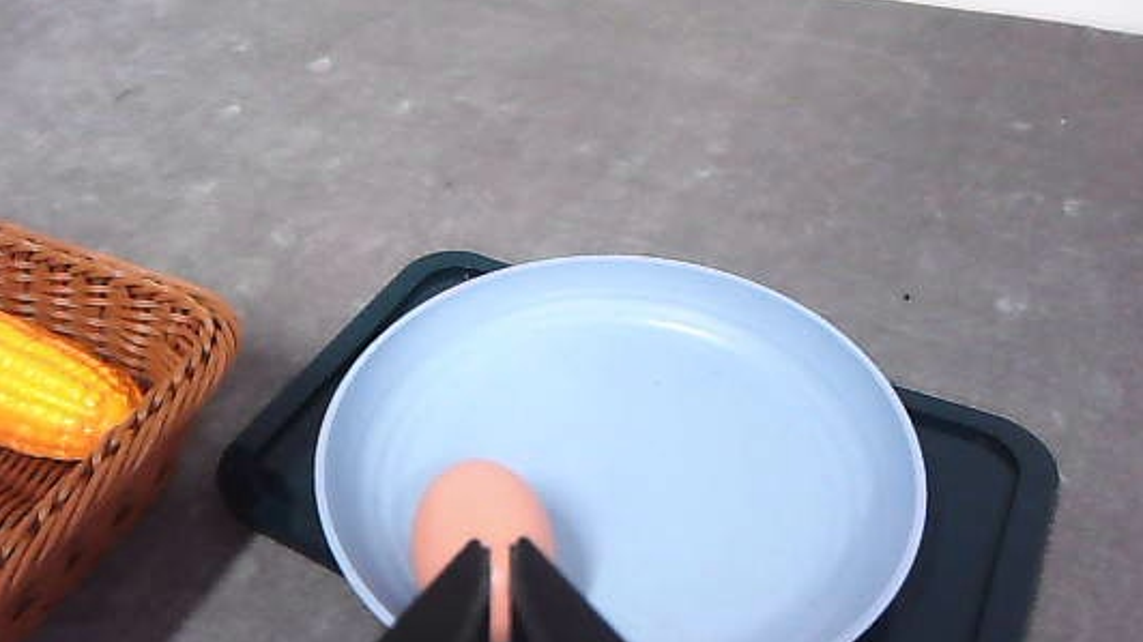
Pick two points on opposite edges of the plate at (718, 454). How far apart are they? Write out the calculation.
Actual span ≈ 19.4 cm
Edges: (338, 389), (915, 544)
Span in pixels = √((915 - 338)² + (544 - 389)²) = 597 px
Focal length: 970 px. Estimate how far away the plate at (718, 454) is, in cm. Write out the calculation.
Depth = focal length · actual span / span in pixels = 970 · 19.4 / 597 = 31.5 cm
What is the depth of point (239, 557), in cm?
33.6
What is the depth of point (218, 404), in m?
0.393
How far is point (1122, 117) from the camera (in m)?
0.505
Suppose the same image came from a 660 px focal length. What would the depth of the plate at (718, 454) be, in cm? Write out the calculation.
Depth = focal length · actual span / span in pixels = 660 · 19.4 / 597 = 21.4 cm
